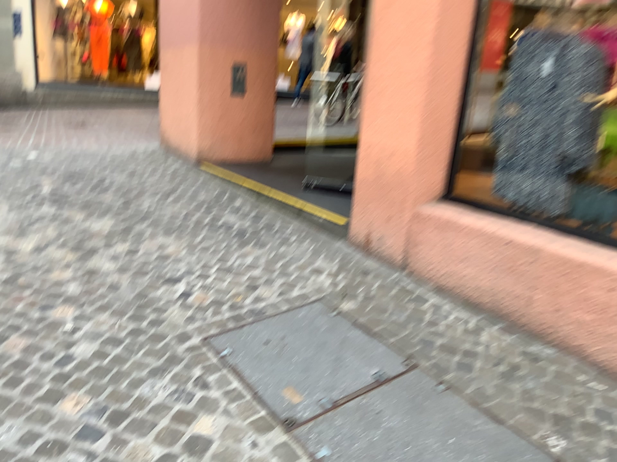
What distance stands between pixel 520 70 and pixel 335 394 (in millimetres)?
2232

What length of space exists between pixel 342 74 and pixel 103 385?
2.97 meters

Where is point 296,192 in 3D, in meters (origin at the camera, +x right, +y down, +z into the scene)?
(-0.06, -0.32, 4.23)

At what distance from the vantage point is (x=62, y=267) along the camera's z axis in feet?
9.71

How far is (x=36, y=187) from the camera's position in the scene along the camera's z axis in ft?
13.8

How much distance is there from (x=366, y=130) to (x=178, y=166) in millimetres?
2399

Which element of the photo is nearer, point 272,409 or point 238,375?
point 272,409

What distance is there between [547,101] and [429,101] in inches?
27.6

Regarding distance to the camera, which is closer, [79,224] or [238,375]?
[238,375]

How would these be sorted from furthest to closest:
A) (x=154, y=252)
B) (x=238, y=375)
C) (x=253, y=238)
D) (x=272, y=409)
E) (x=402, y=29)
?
(x=253, y=238)
(x=154, y=252)
(x=402, y=29)
(x=238, y=375)
(x=272, y=409)

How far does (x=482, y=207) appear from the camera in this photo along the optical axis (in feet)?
10.2

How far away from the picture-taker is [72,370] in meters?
2.11

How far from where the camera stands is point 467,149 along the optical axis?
3090 millimetres

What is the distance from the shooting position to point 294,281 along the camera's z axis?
115 inches

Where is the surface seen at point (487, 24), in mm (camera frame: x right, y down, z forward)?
(1048, -1186, 2922)

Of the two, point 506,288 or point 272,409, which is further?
point 506,288

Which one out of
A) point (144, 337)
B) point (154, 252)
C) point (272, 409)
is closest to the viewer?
point (272, 409)

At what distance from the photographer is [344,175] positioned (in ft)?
14.6

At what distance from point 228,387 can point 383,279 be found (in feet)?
4.22

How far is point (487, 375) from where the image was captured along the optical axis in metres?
2.20

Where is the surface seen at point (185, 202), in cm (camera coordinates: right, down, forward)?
(-94, -23, 405)

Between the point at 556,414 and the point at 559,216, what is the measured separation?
1.47m

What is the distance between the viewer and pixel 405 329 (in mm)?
2516
